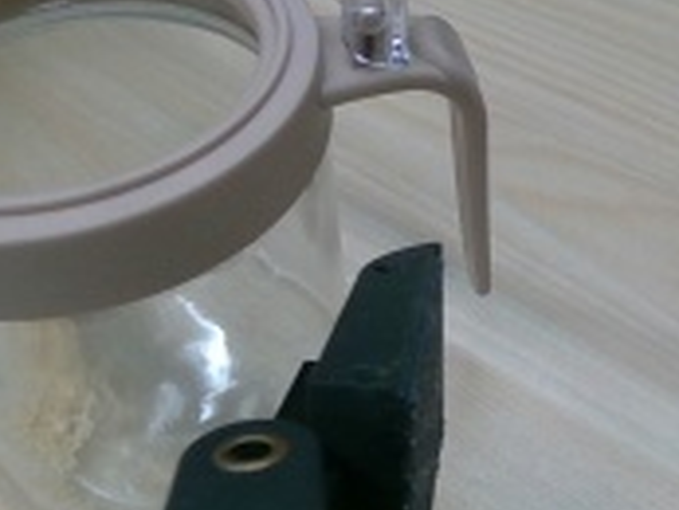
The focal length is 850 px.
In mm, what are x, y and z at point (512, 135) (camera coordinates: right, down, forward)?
(55, -38, 264)

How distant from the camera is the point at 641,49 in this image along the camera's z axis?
291mm

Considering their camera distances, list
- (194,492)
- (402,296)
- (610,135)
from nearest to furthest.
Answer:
(194,492) < (402,296) < (610,135)

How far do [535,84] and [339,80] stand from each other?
15.7 centimetres

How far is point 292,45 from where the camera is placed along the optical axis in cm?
14.0

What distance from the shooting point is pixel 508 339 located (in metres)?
0.213

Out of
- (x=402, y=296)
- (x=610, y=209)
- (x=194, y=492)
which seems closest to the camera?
(x=194, y=492)

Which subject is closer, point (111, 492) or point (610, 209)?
point (111, 492)

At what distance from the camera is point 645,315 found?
0.703 feet

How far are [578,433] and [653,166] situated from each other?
99 millimetres

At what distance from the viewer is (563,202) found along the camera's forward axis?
0.243 m

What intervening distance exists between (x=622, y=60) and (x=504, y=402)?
147 mm

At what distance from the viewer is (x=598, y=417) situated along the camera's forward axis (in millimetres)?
196

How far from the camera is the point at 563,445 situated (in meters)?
0.192

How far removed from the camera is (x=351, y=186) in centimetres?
25.3

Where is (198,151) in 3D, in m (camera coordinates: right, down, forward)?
(-0.019, -0.014, 0.123)

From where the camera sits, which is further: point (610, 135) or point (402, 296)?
point (610, 135)

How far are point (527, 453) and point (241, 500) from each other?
0.137 metres

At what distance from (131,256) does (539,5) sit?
0.766ft

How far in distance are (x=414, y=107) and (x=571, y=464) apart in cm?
13.2

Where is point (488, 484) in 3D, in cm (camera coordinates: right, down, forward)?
(3.4, 5.1, 18.8)

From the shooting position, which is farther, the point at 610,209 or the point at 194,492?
the point at 610,209

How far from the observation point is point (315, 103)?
0.449ft
